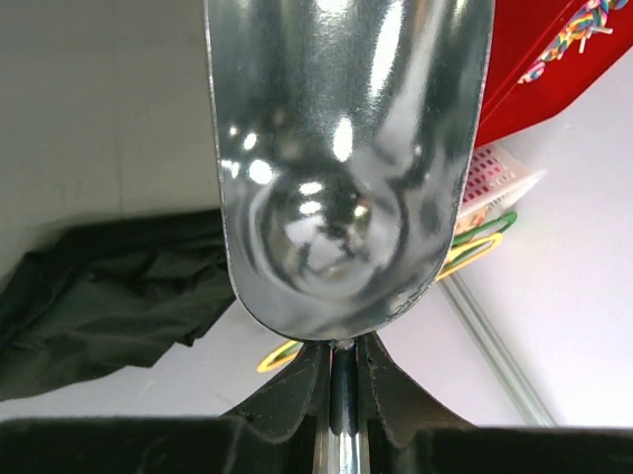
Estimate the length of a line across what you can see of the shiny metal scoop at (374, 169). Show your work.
True size ≈ 5.7 cm
Endpoints: (219, 169), (465, 169)
Size in the image = 465 − 219 = 246 px
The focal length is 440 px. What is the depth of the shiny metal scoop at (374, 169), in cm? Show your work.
Distance from the camera = focal length × true size / size in the image = 440 × 5.7 / 246 = 10.2 cm
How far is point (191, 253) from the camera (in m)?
0.361
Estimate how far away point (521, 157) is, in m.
0.626
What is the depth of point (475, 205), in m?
0.478
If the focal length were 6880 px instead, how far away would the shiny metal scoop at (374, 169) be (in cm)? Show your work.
Distance from the camera = focal length × true size / size in the image = 6880 × 5.7 / 246 = 159.4 cm
